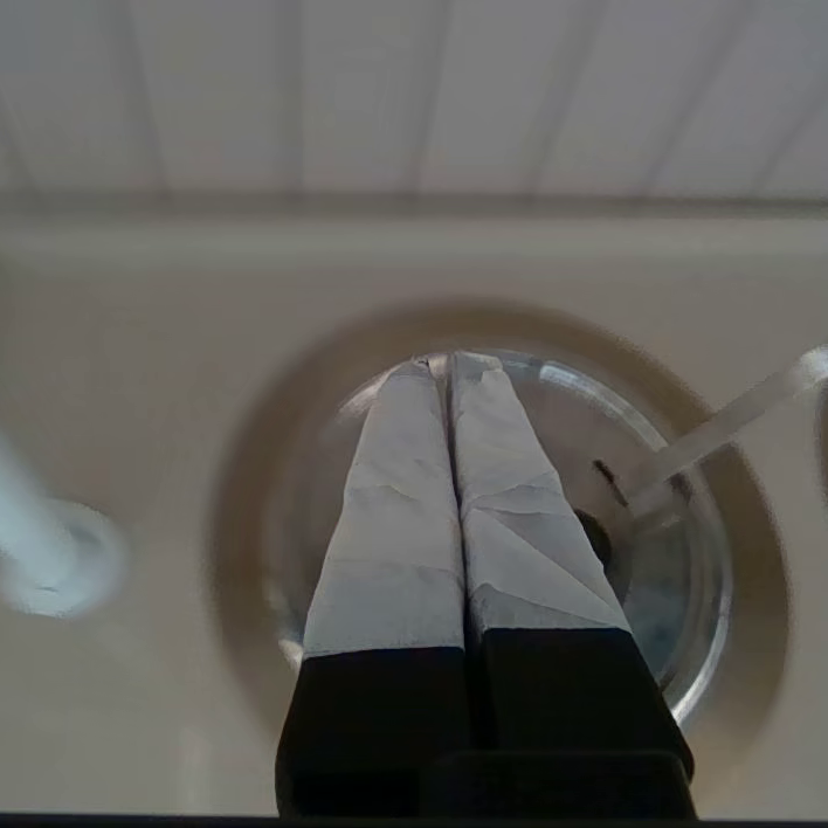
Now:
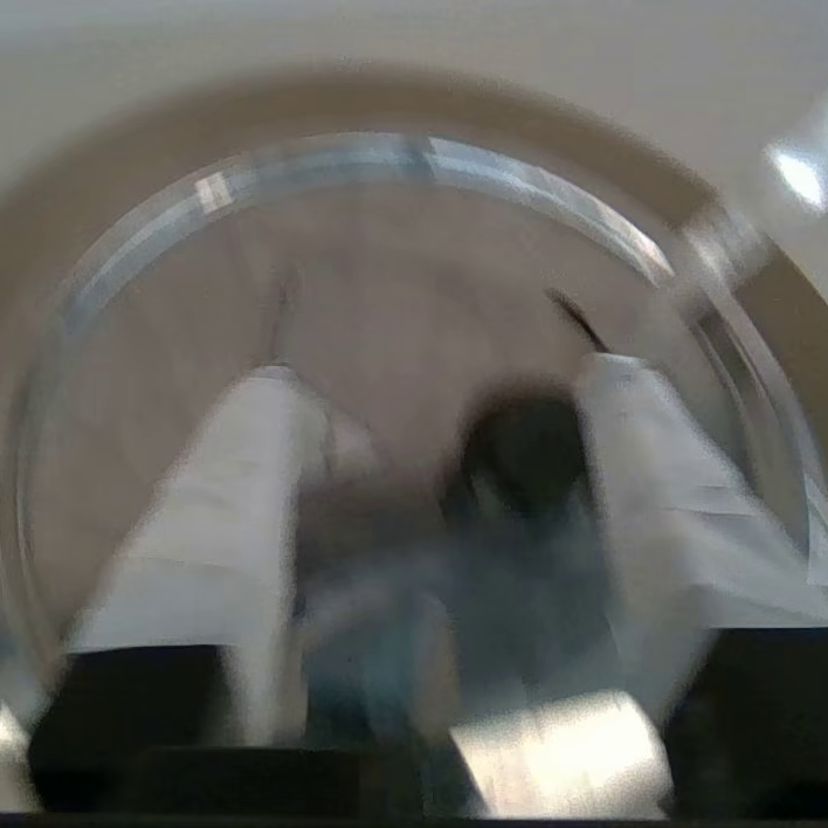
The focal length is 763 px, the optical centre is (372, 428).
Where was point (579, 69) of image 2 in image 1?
[641, 324]
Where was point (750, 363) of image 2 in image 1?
[707, 525]
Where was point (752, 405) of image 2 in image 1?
[703, 549]
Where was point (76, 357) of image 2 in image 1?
[332, 460]
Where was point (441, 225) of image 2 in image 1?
[540, 414]
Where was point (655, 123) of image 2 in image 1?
[682, 366]
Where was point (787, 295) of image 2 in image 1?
[741, 487]
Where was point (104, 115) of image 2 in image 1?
[358, 320]
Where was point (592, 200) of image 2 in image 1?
[631, 413]
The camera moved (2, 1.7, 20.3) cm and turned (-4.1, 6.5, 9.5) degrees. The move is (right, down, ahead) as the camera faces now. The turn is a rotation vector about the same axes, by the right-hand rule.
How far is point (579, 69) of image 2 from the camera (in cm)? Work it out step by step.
Same point in image 1: (641, 324)
Lens distortion: small
Corrected for the turn = (641, 324) rotated by (4.1, -6.5, -9.5) degrees = (526, 237)
Disparity in y = 237 - 69 = 168 px
Pixels from centre = 237 - 428 = -191 px
Depth = (focal length * move down - pixels from centre * move ahead) / disparity = (763 * 1.7 - (-191) * 20.3) / 168 = (1297.1 - (-3877.3)) / 168 = 5174.4 / 168 = 30.8 cm
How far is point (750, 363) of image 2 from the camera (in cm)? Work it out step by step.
Same point in image 1: (707, 525)
Lens distortion: small
Corrected for the turn = (707, 525) rotated by (4.1, -6.5, -9.5) degrees = (614, 420)
Disparity in x = 614 - 750 = -136 px
Pixels from centre = 614 - 372 = 242 px
Depth = (focal length * move right - pixels from centre * move ahead) / disparity = (763 * 2 - 242 * 20.3) / (-136) = (1526 - 4912.6) / (-136) = -3386.6 / (-136) = 24.9 cm
